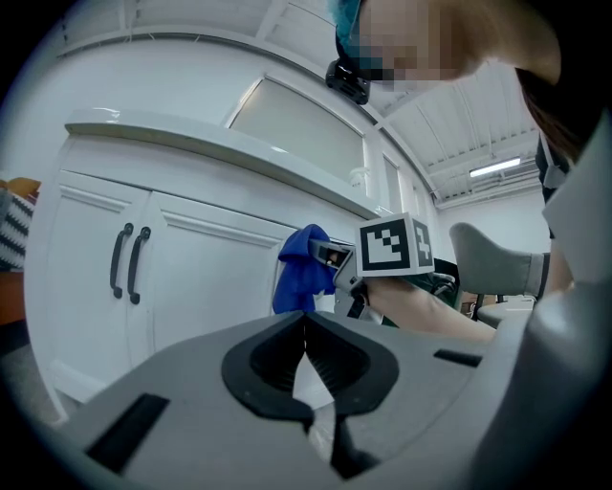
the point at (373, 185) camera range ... 149.3 centimetres
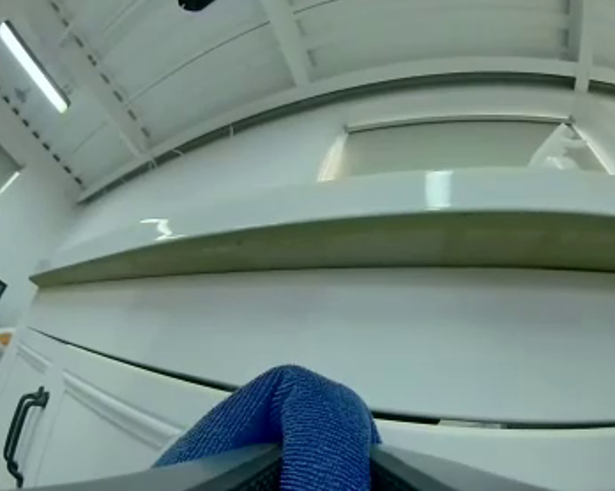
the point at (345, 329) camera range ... 14.3 centimetres
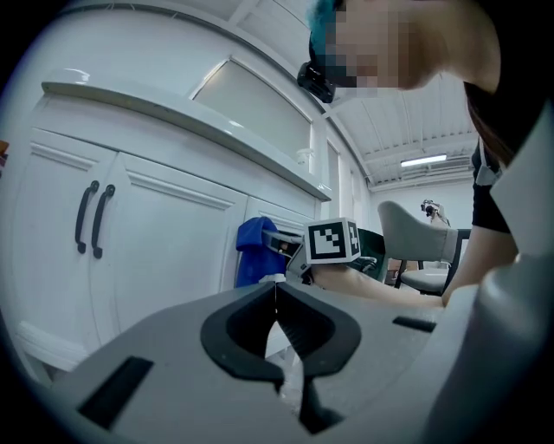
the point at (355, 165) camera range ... 264.5 centimetres
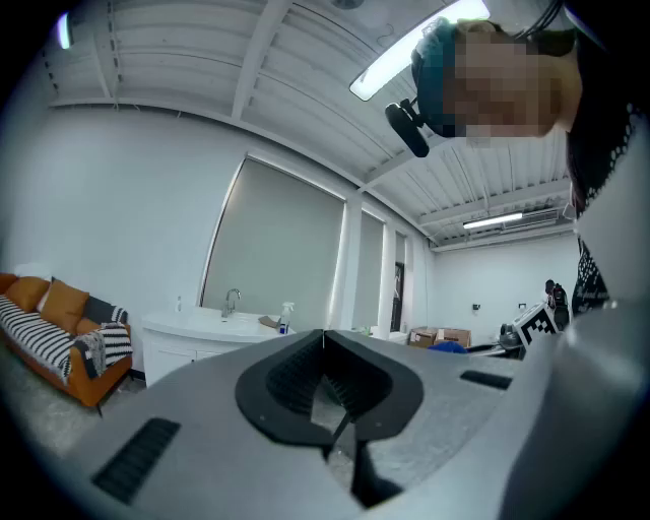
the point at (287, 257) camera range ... 167.4 centimetres
